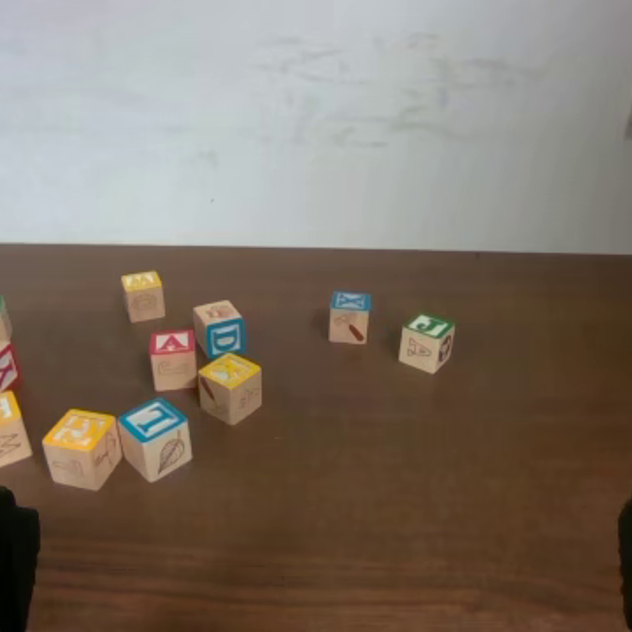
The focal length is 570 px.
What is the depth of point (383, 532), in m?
0.301
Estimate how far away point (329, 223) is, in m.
0.629
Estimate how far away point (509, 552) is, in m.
0.291
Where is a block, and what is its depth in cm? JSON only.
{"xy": [81, 441], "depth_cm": 31.4}
